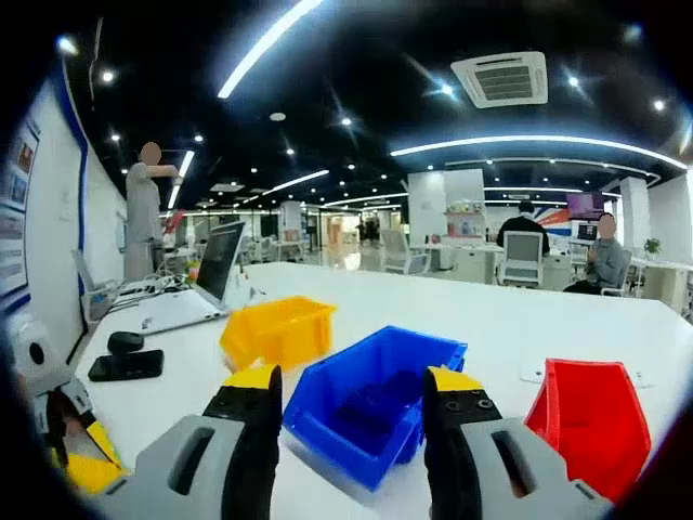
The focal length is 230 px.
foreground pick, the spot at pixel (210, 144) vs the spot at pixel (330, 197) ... the spot at pixel (210, 144)
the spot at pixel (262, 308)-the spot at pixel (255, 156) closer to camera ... the spot at pixel (262, 308)
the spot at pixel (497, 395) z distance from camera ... 0.7 feet
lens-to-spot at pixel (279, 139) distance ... 11.0 feet
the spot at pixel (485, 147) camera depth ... 11.1 feet
